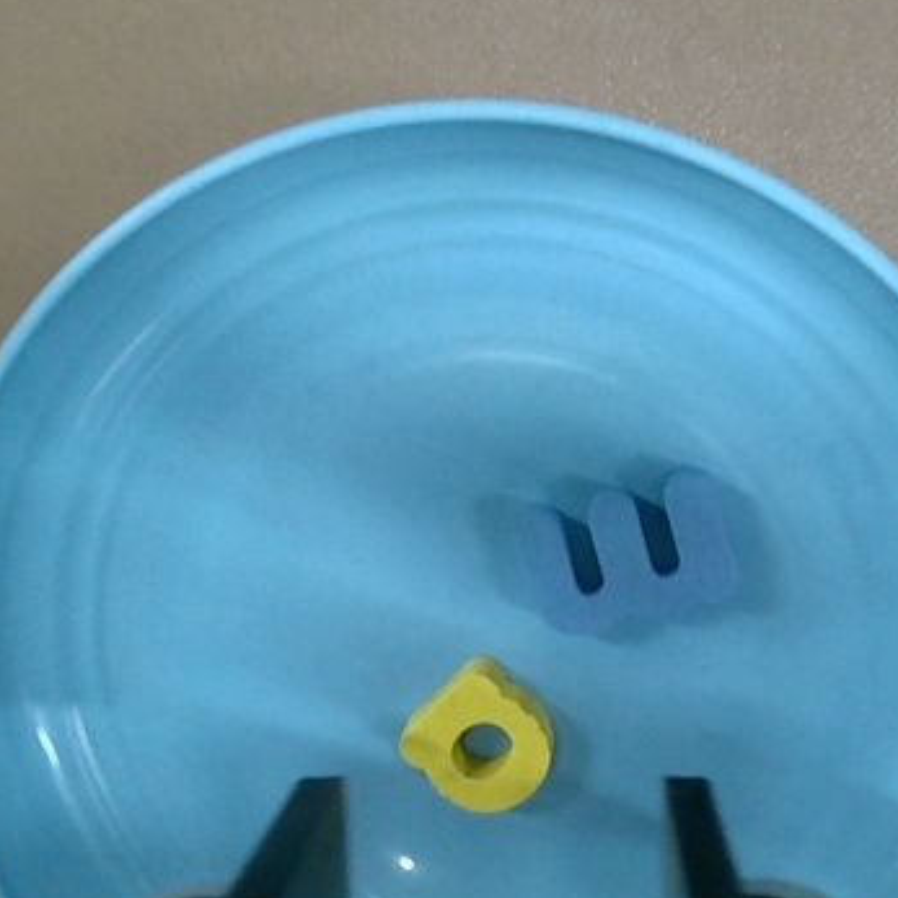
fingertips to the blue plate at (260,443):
8 cm
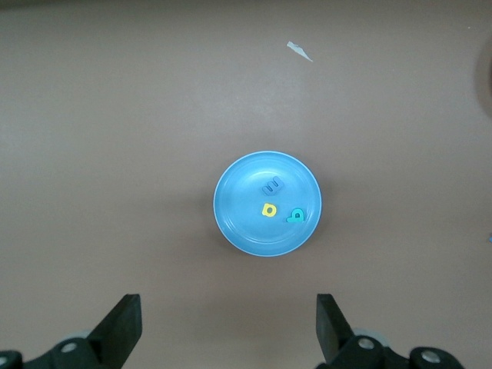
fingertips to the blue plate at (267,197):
40 cm
